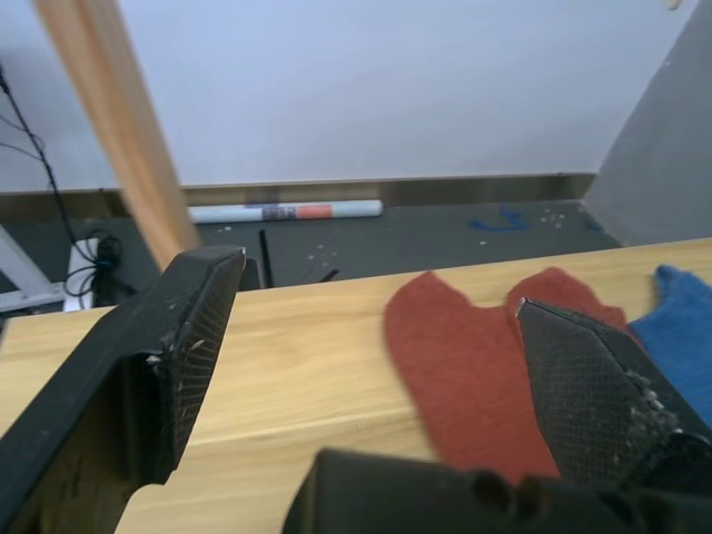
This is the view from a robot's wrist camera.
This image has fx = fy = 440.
Operator: Quick check: how far is the red socks at pixel (468,356) from the point at (570,392)?
Robot: 21.4 cm
Operator: Work out how far the point at (651,303) is from the camera's viewpoint.
Robot: 30.8 cm
Operator: Does the red socks at pixel (468,356) sit beyond the 57 cm mark from the camera?
Robot: No
Operator: For this image, determine the depth of the point at (362,477).
Robot: 5.4 cm
Operator: Give me the difference in range between the point at (23,277) and the point at (178,389), the first being farther.
Robot: 78.5 cm
